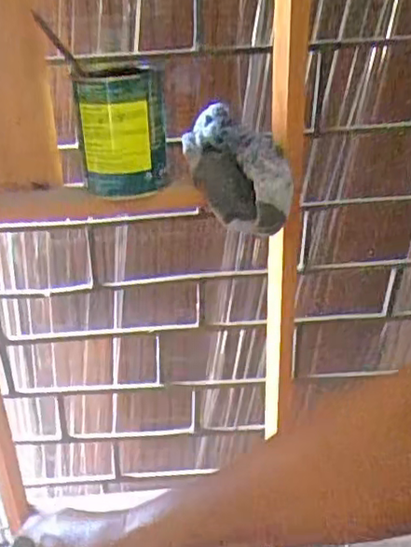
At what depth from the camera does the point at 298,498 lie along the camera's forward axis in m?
0.429

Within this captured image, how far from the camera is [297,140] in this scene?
47.12 inches

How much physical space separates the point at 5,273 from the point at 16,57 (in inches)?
17.73

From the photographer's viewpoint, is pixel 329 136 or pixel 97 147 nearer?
pixel 97 147

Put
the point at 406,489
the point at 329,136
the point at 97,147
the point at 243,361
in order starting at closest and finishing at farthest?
the point at 406,489 < the point at 97,147 < the point at 329,136 < the point at 243,361

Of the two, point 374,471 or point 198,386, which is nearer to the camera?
point 374,471

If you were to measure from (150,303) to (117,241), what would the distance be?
0.155 meters

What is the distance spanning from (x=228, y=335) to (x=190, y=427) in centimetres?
20.0

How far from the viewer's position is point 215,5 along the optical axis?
37.54 inches

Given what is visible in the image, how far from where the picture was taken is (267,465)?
1.444ft

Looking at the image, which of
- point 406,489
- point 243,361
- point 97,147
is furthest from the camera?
point 243,361

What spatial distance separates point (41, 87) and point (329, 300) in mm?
527

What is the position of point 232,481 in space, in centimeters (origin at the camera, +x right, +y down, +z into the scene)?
(2.0, 15.1, 44.1)

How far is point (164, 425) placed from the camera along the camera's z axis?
1044 millimetres

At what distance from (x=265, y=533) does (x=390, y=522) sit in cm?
8.4

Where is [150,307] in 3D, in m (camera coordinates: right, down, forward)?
(-0.108, 0.066, 1.197)

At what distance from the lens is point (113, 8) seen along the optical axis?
0.948m

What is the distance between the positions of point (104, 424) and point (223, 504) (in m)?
0.636

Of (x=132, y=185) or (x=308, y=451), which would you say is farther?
(x=132, y=185)

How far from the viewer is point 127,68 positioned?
2.432ft

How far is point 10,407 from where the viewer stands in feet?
3.339

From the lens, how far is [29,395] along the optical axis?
3.250ft

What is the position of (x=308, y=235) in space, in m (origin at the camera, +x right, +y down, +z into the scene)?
(0.150, -0.054, 0.931)
